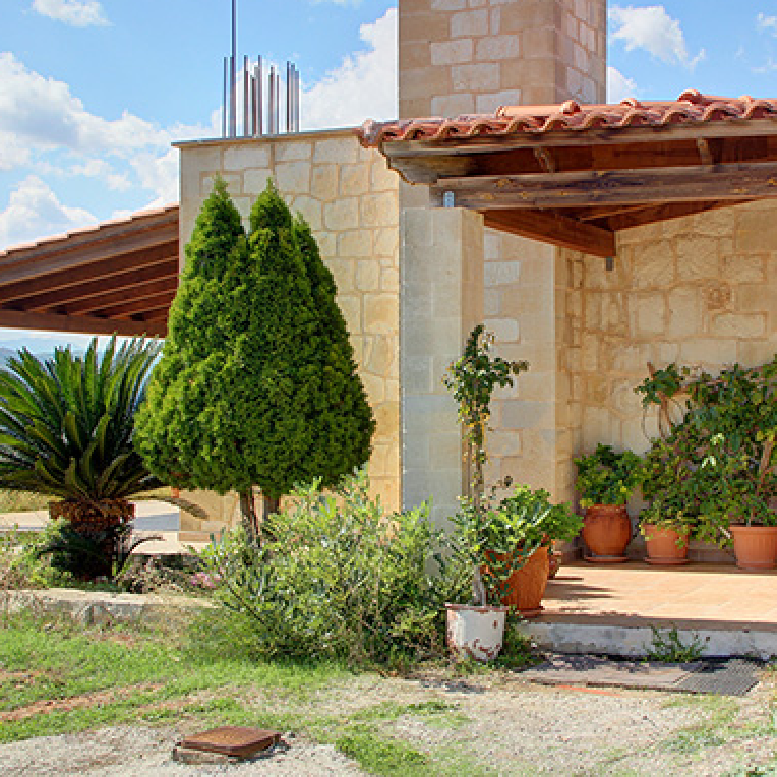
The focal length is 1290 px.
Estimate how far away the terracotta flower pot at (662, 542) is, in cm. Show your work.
Edges: (643, 543), (688, 543)
Physical span ≈ 32.7 cm
Span in pixels = 688 - 643 = 45 px
Depth = focal length × physical span / span in pixels = 1290 × 32.7 / 45 = 937.4 cm
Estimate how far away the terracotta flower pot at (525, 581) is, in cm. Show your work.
Edges: (540, 547), (526, 617)
Physical span ≈ 40.4 cm
Span in pixels = √((540 - 526)² + (617 - 547)²) = 71 px
Depth = focal length × physical span / span in pixels = 1290 × 40.4 / 71 = 734.0 cm
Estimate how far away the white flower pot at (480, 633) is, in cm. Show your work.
Edges: (446, 632), (505, 632)
Physical span ≈ 30.6 cm
Span in pixels = 505 - 446 = 59 px
Depth = focal length × physical span / span in pixels = 1290 × 30.6 / 59 = 669.1 cm
